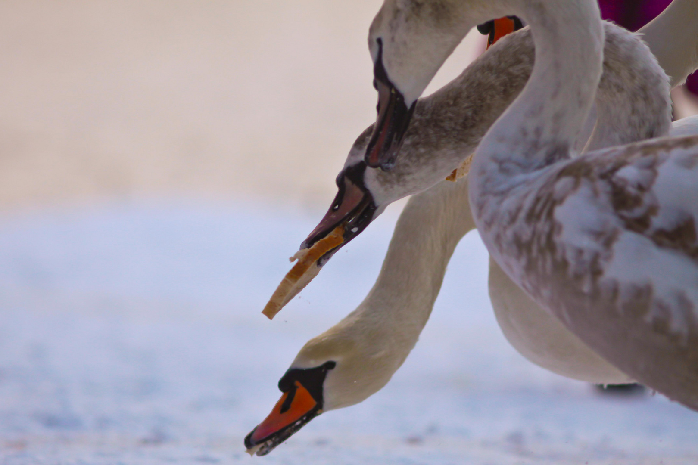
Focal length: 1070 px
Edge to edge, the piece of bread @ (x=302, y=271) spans 2.2 cm.
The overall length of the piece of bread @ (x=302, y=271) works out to 8.5 cm.
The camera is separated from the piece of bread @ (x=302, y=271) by 76.6 cm.
